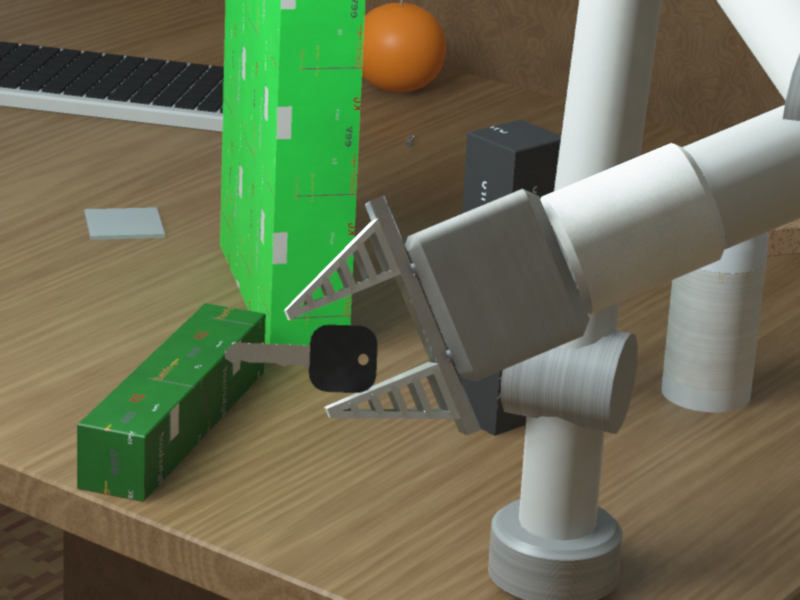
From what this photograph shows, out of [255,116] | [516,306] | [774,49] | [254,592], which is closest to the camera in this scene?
[516,306]

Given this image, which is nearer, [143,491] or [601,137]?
[601,137]

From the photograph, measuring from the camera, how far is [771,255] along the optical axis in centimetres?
182.0

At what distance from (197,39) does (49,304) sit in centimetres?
62.1

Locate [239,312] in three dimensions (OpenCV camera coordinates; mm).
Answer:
(-101, 8, 1570)

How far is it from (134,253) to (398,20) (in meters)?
0.429

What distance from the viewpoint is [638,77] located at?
126.3 centimetres

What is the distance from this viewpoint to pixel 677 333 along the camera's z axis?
1561mm

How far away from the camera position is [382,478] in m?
1.461

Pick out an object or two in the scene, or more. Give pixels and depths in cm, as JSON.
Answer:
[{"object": "key", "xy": [322, 357], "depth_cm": 91.2}, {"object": "bottle", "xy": [716, 330], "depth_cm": 154.6}]

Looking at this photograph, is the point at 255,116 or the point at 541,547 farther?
the point at 255,116

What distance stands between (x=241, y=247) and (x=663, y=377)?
308 mm

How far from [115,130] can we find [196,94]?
0.266 ft

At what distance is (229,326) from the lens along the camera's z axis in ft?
5.083

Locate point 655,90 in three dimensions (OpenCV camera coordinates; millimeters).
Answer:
(219, -179, 2126)

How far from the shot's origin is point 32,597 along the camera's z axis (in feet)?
9.255

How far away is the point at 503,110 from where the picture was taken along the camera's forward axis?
2101 millimetres

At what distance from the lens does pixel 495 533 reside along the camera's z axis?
133.8 cm
